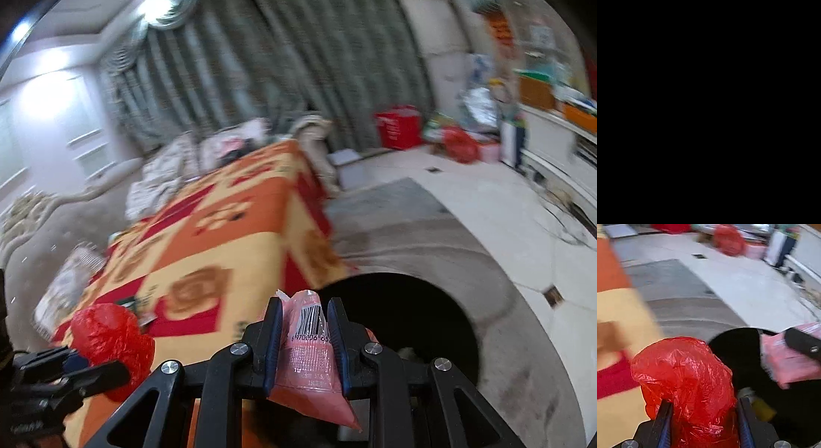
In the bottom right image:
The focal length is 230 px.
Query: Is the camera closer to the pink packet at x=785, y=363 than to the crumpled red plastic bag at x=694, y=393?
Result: No
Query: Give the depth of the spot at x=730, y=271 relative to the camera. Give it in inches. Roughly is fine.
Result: Around 62 inches.
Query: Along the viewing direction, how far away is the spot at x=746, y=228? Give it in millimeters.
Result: Approximately 1849 millimeters.
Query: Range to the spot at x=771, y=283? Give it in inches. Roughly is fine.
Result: 63 inches, roughly.
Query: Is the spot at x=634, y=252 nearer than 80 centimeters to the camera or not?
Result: No
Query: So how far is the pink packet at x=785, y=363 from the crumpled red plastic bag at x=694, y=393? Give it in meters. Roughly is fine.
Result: 0.11 meters or so.
